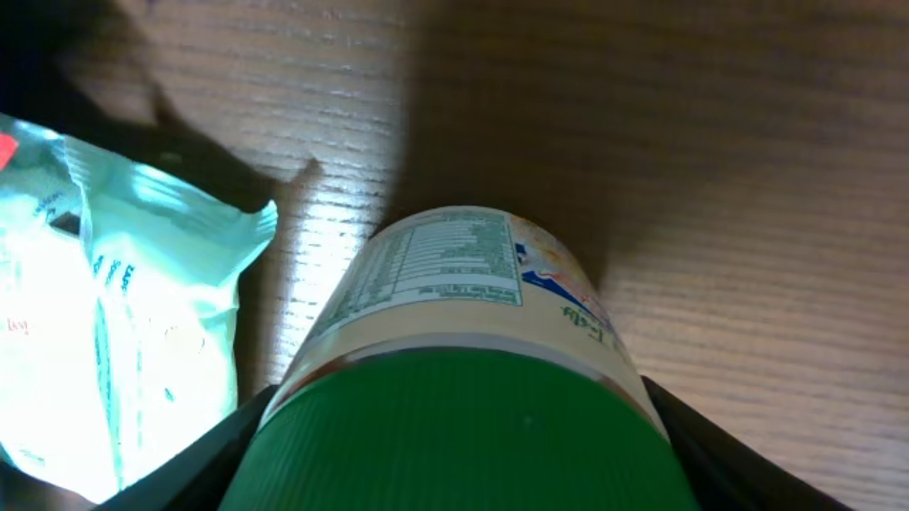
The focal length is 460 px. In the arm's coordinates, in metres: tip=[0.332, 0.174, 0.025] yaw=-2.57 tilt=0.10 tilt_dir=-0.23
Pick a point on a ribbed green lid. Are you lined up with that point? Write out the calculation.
Ribbed green lid: at (433, 427)
Where the gripper would land: (459, 335)
Gap right in the picture ≈ 0.001 m
Gap up in the picture ≈ 0.028 m (measured parallel to the ground, though from here the point appears below the landing spot)
Picture right, in the arm's axes = (cos(yaw), sin(yaw)) = (cos(-2.57), sin(-2.57)) = (-0.841, -0.541)
Picture up, in the arm's axes = (-sin(yaw), cos(yaw)) = (0.541, -0.841)
Move = gap right × picture right + gap up × picture up = 0.001 × (-0.841, -0.541) + 0.028 × (0.541, -0.841) = (0.014, -0.024) m
Goal = tip + move = (0.332, 0.174) + (0.014, -0.024) = (0.346, 0.150) m
Length of the move = √(0.014² + (-0.024)²) = 0.028 m
Lined up (within 0.02 m)? 0.028 ≥ 0.02, so no
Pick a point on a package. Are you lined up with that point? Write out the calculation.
Package: at (165, 247)
Where the gripper would land: (459, 335)
Gap right in the picture ≈ -0.060 m
Gap up in the picture ≈ 0.033 m
Picture right, in the arm's axes = (cos(yaw), sin(yaw)) = (cos(-2.57), sin(-2.57)) = (-0.841, -0.541)
Picture up, in the arm's axes = (-sin(yaw), cos(yaw)) = (0.541, -0.841)
Move = gap right × picture right + gap up × picture up = -0.060 × (-0.841, -0.541) + 0.033 × (0.541, -0.841) = (0.068, 0.005) m
Goal = tip + move = (0.332, 0.174) + (0.068, 0.005) = (0.400, 0.179) m
Length of the move = √(0.068² + 0.005²) = 0.068 m
Lined up (within 0.02 m)? 0.068 ≥ 0.02, so no
